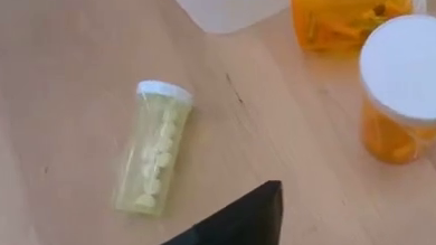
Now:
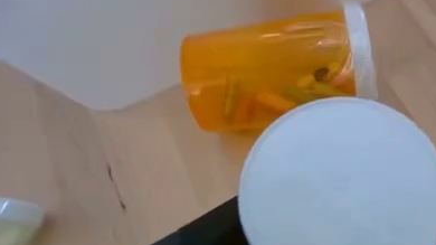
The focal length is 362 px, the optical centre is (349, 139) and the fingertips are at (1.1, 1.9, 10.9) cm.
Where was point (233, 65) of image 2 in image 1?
out of view
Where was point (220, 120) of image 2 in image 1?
[306, 41]
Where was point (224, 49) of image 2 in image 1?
out of view
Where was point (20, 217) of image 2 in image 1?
[183, 100]
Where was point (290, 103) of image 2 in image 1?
[354, 30]
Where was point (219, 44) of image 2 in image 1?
out of view
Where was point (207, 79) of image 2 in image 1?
[308, 9]
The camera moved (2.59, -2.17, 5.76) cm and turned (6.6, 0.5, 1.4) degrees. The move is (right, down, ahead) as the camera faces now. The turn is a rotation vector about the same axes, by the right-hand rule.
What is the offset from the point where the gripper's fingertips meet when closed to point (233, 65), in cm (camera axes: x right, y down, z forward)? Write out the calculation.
In image 1: out of view, so can't triangulate
Depth ≈ 12.3 cm
Right of the camera = (x - centre x) * depth / focal length = (233 - 349) * 12.3 / 362 = -3.9 cm
Down from the camera = (y - centre y) * depth / focal length = (65 - 139) * 12.3 / 362 = -2.5 cm
From the fingertips = (right, down, depth) - fingertips = (-3.9, -2.5, 12.3) - (1.1, 1.9, 10.9) = (-5.0, -4.4, 1.4) cm
Between the fingers? no
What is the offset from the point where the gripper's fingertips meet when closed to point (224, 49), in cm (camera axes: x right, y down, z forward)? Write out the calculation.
In image 1: out of view, so can't triangulate
Depth ≈ 12.4 cm
Right of the camera = (x - centre x) * depth / focal length = (224 - 349) * 12.4 / 362 = -4.3 cm
Down from the camera = (y - centre y) * depth / focal length = (49 - 139) * 12.4 / 362 = -3.1 cm
From the fingertips = (right, down, depth) - fingertips = (-4.3, -3.1, 12.4) - (1.1, 1.9, 10.9) = (-5.4, -5.0, 1.5) cm
Between the fingers? no
